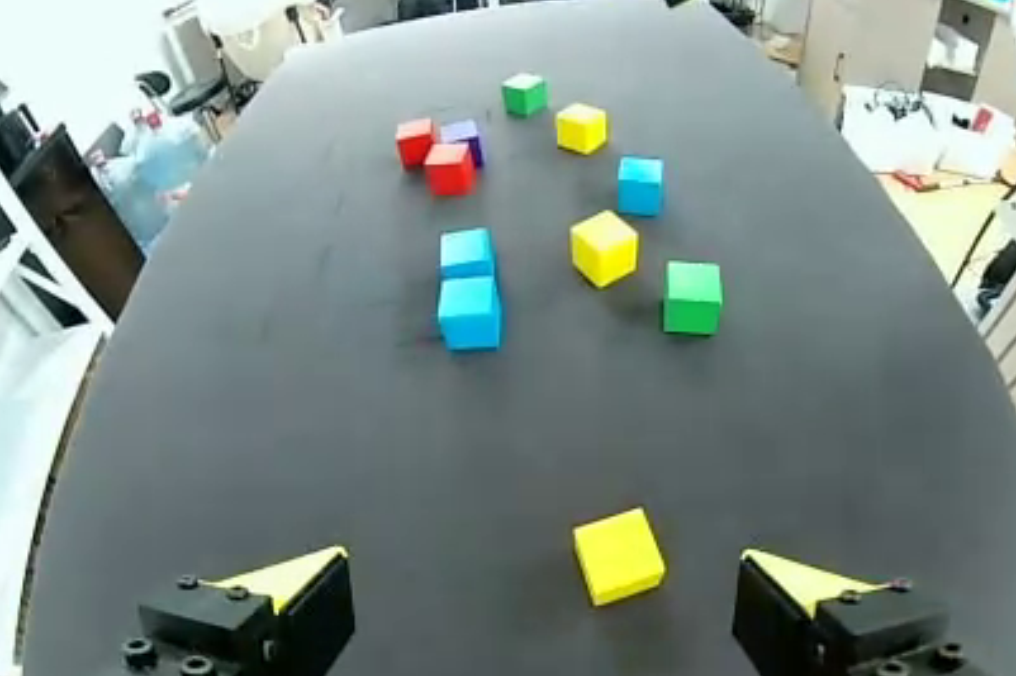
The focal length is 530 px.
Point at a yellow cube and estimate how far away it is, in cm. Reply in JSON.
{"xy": [614, 548], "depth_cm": 20.8}
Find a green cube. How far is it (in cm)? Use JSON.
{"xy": [695, 294], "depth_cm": 28.2}
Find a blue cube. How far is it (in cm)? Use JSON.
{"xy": [469, 302], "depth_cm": 29.0}
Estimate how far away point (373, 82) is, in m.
0.568
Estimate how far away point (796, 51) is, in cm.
214.2
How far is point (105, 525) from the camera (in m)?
0.251
